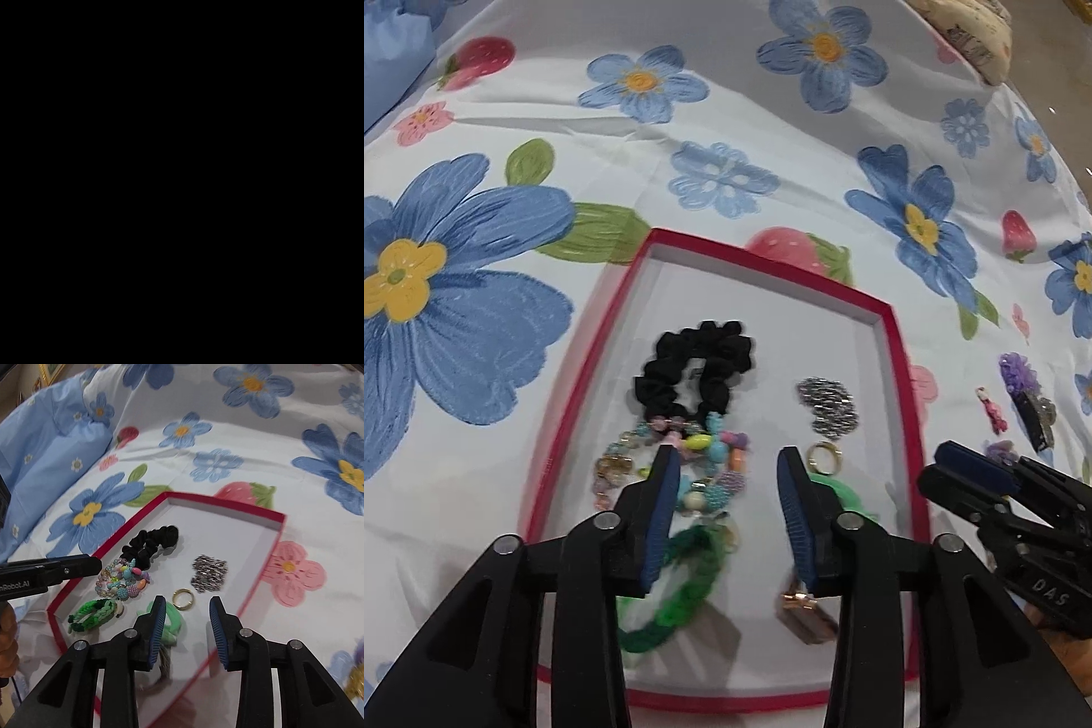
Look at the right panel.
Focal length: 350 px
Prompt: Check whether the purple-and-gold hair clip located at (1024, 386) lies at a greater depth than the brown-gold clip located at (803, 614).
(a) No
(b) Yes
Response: (b) Yes

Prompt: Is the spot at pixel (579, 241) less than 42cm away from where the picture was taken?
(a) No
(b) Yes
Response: (b) Yes

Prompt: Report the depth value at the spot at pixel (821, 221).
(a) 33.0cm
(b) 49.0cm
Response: (a) 33.0cm

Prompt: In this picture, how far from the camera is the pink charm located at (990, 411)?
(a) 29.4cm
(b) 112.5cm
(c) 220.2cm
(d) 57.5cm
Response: (a) 29.4cm

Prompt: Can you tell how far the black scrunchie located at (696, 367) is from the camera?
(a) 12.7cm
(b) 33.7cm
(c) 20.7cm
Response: (c) 20.7cm

